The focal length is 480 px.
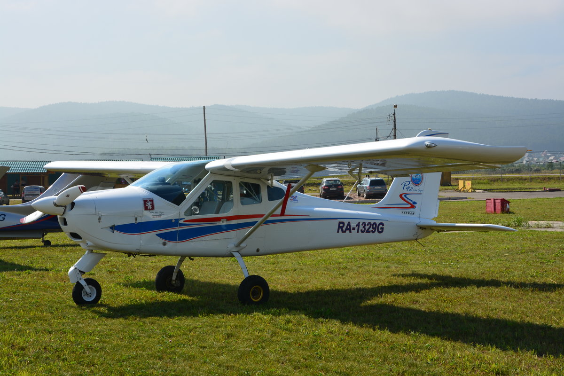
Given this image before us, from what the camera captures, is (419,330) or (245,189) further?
(245,189)

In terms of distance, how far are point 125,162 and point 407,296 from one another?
6586 mm

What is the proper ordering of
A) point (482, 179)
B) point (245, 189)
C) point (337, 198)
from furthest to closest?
point (482, 179) → point (337, 198) → point (245, 189)

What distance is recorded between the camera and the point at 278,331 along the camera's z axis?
260 inches

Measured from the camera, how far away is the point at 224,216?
845cm

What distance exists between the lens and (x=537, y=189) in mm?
49438

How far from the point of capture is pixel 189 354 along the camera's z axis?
5.65 meters

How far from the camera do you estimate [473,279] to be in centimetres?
1001

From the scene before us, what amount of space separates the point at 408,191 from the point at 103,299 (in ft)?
21.3

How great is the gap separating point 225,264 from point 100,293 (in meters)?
4.60

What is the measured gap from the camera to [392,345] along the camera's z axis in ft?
19.9

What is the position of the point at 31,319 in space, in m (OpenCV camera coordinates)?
(-3.57, 1.87, 6.89)

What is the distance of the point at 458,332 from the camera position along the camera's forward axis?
661cm

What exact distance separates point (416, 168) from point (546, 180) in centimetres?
7076

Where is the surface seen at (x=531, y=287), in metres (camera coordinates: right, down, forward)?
(4.64, 1.85, 9.00)

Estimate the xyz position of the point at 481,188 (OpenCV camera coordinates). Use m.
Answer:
(22.37, 0.03, 54.50)

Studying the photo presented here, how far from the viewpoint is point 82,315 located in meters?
7.16

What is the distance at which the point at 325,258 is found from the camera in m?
12.9

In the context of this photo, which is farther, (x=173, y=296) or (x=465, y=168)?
(x=173, y=296)

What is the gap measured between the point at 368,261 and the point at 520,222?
31.1 ft

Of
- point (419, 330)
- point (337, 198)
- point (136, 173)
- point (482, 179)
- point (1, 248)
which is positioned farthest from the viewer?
point (482, 179)

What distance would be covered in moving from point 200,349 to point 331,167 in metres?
3.57

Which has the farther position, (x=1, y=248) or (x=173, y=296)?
(x=1, y=248)
